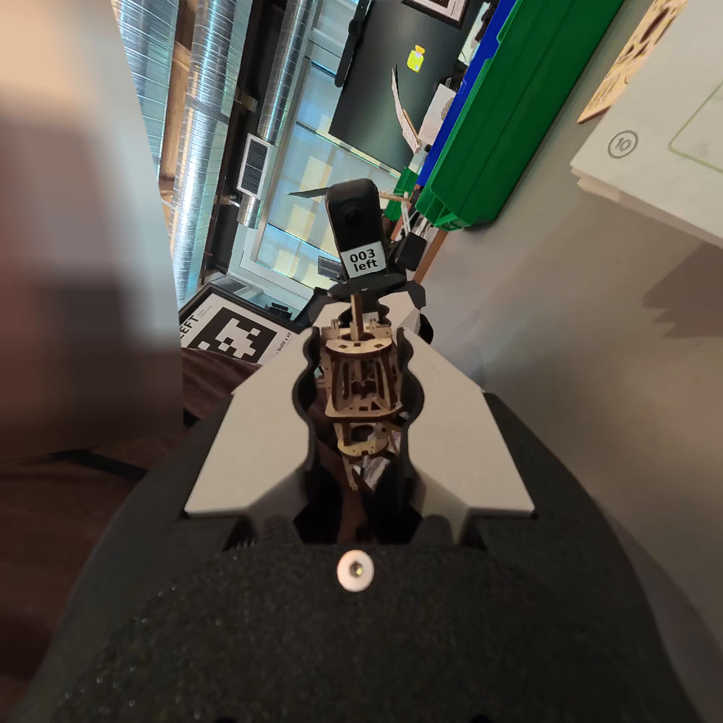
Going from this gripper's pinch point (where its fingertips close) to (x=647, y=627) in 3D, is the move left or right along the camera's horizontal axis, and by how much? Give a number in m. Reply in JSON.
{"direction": "right", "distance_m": 0.045}

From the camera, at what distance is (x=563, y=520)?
0.198 ft

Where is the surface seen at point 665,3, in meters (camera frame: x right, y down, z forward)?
(0.243, -0.287, 0.243)

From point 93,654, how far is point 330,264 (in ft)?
6.888

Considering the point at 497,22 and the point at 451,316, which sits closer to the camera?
the point at 451,316

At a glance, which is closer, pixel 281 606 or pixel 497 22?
pixel 281 606

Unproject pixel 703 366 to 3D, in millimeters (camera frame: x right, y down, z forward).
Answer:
(124, 2, 110)

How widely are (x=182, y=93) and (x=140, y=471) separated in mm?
4297

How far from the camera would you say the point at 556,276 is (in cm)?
22.3

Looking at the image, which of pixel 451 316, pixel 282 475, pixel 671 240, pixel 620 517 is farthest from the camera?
pixel 451 316

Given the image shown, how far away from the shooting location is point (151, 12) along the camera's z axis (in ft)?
6.643

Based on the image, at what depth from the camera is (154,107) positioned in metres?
2.345

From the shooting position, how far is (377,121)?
325.0 centimetres

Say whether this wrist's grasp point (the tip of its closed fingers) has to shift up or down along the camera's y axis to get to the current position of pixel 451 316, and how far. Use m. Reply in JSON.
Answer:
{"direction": "up", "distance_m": 0.047}

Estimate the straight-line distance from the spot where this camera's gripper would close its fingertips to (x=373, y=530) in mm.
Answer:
218

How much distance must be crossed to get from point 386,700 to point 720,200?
0.133m

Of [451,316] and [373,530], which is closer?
[373,530]

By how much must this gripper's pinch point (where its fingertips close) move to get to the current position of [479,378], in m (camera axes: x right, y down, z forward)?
(0.104, 0.030, 0.113)

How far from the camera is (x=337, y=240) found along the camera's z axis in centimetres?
27.5

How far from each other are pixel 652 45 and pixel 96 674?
0.428 m

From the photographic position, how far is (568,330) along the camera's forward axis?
186 millimetres

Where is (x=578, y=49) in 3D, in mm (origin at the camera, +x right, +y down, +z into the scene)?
(248, -357, 347)

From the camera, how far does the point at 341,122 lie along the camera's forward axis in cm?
330.8

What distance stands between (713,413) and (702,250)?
0.248 ft

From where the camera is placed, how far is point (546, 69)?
353 millimetres

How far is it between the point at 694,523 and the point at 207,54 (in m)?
3.924

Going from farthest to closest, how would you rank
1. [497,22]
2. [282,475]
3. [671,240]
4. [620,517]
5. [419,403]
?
1. [497,22]
2. [671,240]
3. [620,517]
4. [419,403]
5. [282,475]
